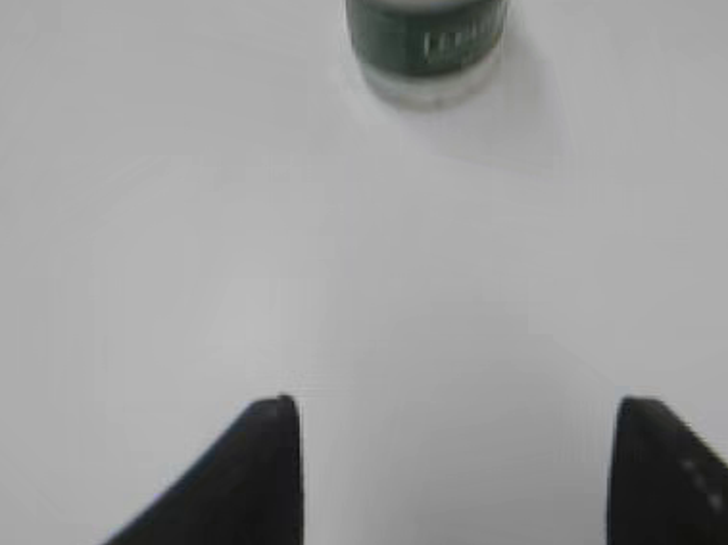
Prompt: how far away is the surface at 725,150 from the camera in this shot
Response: 352mm

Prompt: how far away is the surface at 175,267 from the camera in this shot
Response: 349mm

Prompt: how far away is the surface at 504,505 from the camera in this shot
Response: 318mm

